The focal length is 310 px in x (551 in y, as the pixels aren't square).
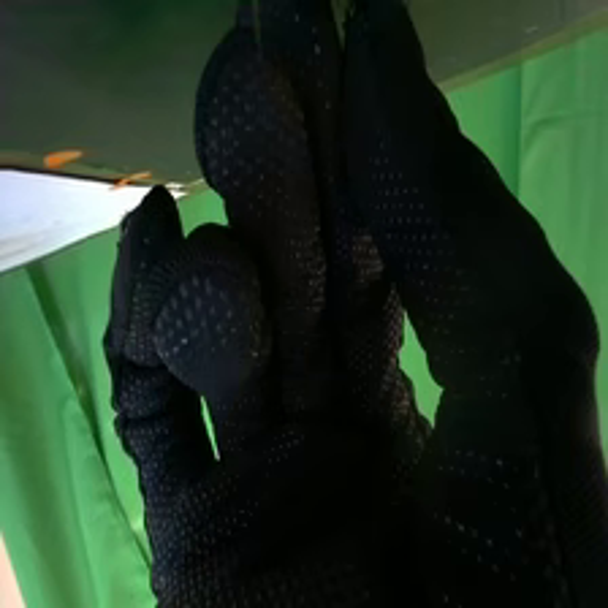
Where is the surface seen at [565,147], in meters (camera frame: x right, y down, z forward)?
(0.753, -0.252, 0.883)

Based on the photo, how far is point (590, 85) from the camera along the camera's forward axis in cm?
86.0

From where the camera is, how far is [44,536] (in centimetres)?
88.3

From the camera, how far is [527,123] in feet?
2.87

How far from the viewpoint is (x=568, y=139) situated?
0.88 meters

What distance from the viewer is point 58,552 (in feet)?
2.94

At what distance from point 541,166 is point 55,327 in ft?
4.58

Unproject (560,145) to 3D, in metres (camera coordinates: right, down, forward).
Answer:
(0.736, -0.255, 0.881)

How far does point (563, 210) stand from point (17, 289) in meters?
1.54

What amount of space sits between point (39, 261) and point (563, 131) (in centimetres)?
145.8

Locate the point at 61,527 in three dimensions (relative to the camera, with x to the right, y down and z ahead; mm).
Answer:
(-722, 374, 893)

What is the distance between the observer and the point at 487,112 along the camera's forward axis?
2.896ft

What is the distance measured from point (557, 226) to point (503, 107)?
0.907 feet

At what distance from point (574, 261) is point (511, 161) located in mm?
285

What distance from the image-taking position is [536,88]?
85.5cm

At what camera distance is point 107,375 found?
0.85 m

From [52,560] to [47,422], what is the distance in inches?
9.34

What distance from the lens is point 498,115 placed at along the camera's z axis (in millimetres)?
880
